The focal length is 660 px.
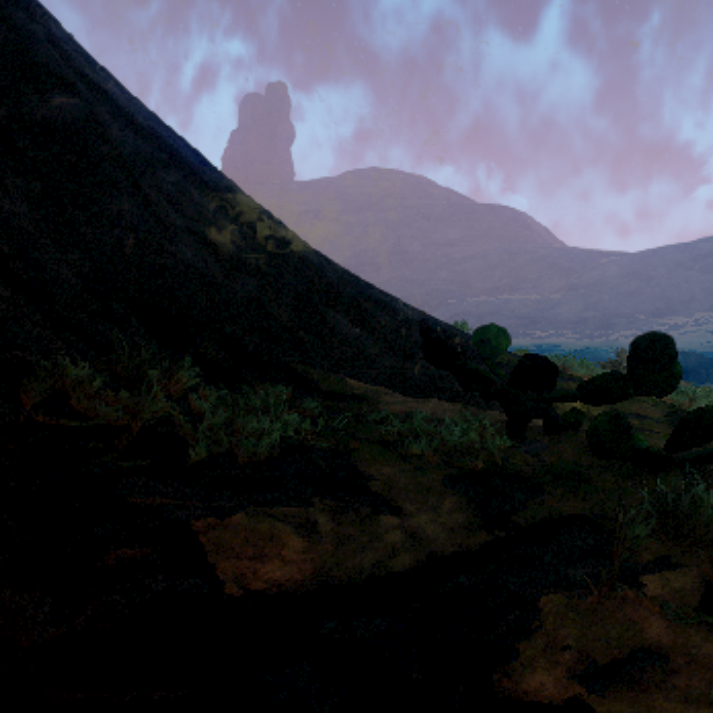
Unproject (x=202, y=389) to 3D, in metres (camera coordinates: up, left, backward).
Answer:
(-0.14, 0.63, -2.72)

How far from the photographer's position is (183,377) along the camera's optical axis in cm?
272

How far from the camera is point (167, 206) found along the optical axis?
4.23 metres

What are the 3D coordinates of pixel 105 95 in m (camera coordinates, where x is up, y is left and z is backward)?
(1.77, 1.70, -4.61)

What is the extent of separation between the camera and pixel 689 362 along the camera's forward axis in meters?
42.1

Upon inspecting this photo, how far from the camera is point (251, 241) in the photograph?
4.72 metres

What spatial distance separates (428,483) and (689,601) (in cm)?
87

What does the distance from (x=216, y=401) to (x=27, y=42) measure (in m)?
3.18

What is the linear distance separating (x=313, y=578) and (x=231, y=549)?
24cm

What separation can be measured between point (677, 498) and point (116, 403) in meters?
1.90

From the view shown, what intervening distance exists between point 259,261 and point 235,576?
3181 millimetres

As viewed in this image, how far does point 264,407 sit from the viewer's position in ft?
8.67

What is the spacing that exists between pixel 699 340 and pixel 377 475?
76.5m

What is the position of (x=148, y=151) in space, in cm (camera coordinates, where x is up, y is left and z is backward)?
(137, 139, -453)

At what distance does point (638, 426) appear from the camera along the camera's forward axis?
4.74 m

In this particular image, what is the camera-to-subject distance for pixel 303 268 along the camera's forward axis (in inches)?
200

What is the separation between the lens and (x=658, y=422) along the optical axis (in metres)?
4.98

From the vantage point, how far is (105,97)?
15.1ft
